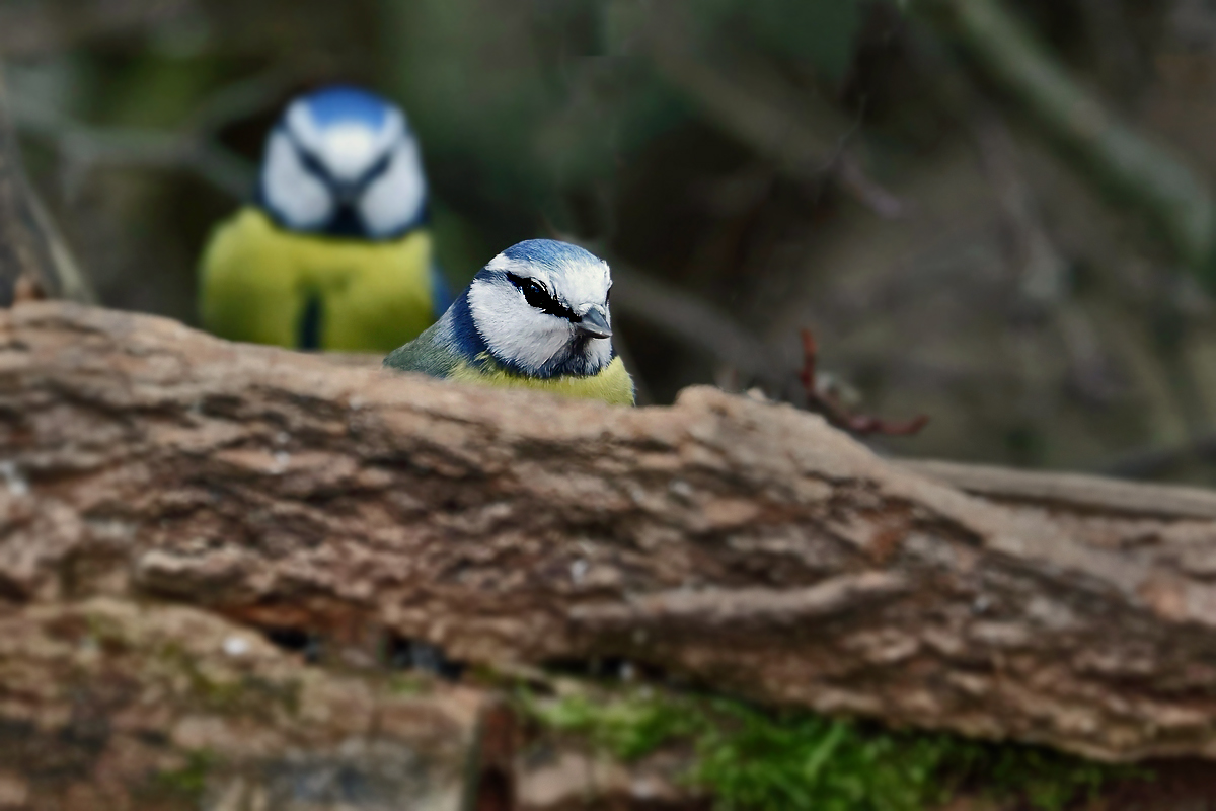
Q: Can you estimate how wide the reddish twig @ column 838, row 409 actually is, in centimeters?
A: It measures about 0.3 cm.
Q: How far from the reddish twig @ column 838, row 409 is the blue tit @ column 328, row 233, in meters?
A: Close to 0.138 m.
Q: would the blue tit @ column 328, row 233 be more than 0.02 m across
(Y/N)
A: Y
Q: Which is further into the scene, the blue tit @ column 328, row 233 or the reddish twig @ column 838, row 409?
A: I think the blue tit.
